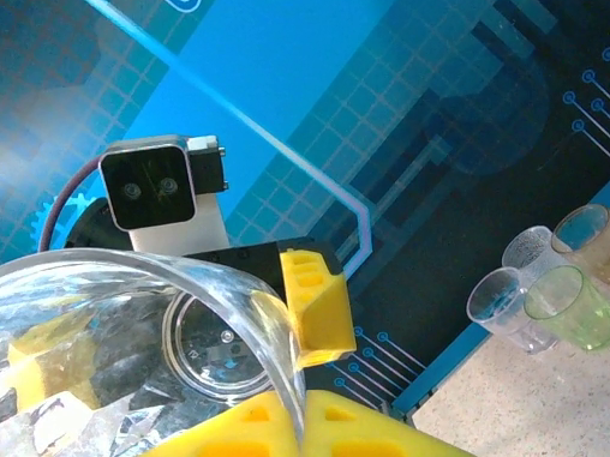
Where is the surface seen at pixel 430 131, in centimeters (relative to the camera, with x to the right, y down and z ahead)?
(18.0, -13.9, 68.3)

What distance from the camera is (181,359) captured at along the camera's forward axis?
0.140m

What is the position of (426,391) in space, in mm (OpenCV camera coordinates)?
(194, 261, 745)

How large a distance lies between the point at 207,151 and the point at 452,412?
0.563 meters

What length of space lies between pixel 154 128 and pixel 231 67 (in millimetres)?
141

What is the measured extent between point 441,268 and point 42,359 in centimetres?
68.3

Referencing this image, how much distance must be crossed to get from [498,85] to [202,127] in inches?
16.68

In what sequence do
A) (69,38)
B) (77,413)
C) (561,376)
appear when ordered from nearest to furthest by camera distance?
1. (77,413)
2. (561,376)
3. (69,38)

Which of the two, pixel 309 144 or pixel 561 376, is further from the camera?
pixel 309 144

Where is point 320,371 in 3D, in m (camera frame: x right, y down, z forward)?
(0.025, 0.239, 0.779)

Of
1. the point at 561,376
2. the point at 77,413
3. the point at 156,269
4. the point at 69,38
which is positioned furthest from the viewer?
the point at 69,38

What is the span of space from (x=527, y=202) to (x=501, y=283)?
16.9 centimetres

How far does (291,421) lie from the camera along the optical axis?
0.075 m

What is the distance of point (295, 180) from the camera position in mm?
697

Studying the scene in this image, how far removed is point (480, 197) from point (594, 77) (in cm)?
22.3

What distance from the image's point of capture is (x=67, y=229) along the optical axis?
0.691m

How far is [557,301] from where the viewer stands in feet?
1.726

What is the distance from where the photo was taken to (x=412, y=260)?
73.3 centimetres

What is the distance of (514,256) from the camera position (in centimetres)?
63.3

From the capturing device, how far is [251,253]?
0.797ft

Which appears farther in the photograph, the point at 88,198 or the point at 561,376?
the point at 88,198

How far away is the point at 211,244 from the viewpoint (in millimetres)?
258

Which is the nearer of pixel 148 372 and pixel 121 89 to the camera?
pixel 148 372
